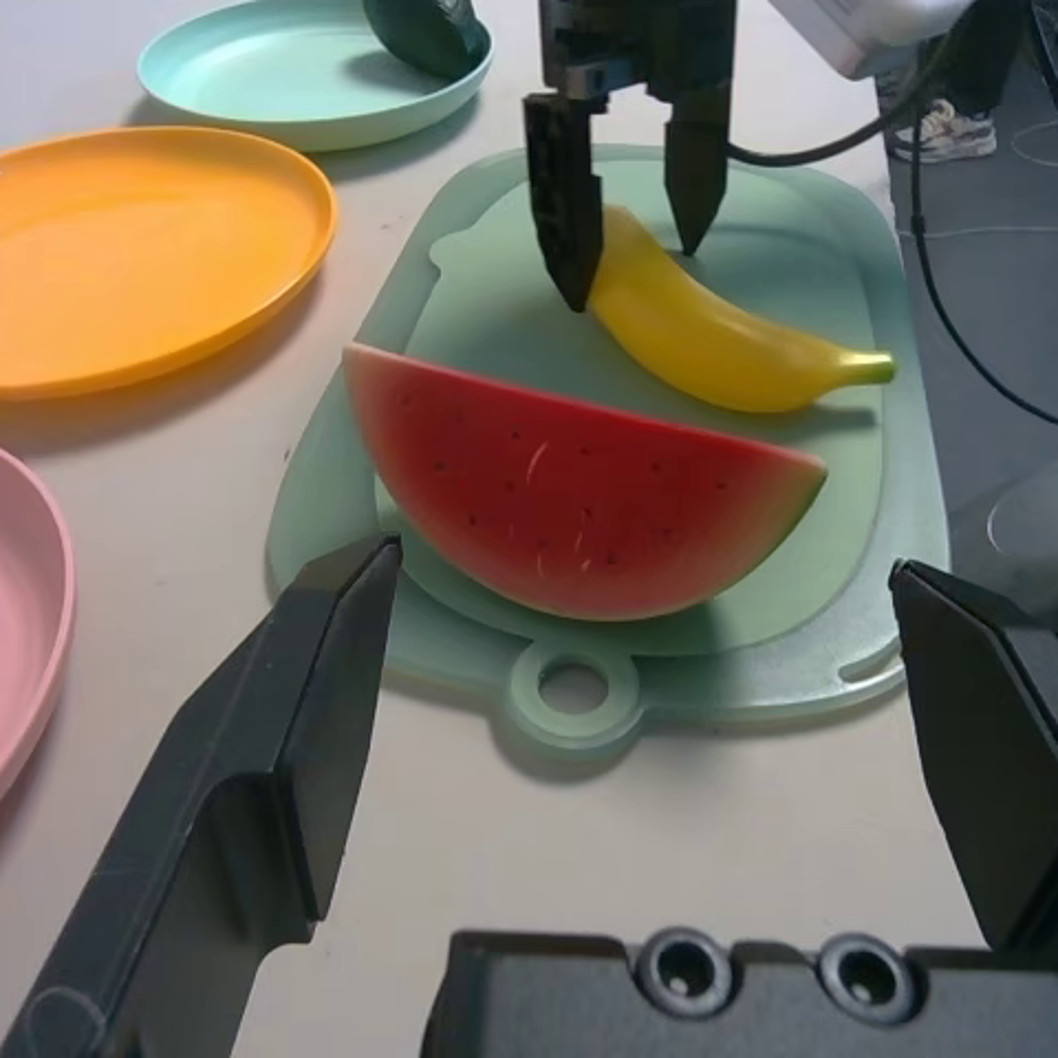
**Question:** Quick question, how long is the watermelon at x=574, y=486?
(1) 108 millimetres
(2) 23 millimetres
(3) 50 millimetres
**Answer:** 1

**Question:** Find the depth of the watermelon at x=574, y=486.
(1) 125 millimetres
(2) 212 millimetres
**Answer:** 2

